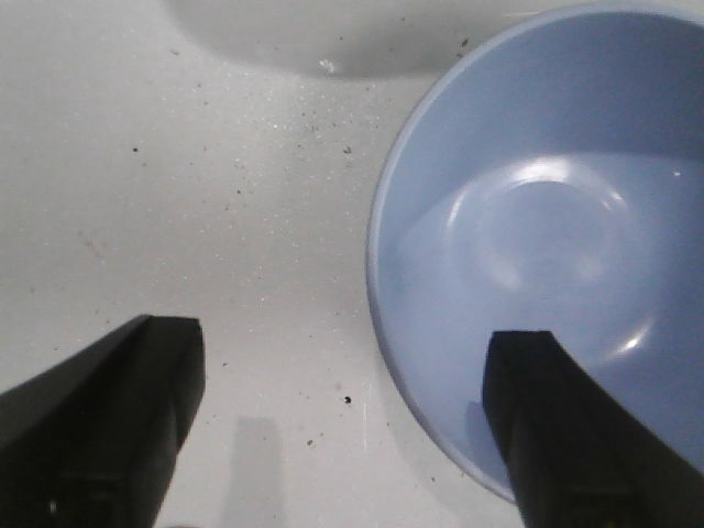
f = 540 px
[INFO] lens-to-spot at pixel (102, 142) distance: 19.2 centimeters
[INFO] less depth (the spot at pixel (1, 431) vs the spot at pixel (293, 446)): The spot at pixel (1, 431)
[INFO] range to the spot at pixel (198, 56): 19.5 centimeters
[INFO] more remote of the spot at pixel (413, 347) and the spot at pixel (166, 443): The spot at pixel (413, 347)
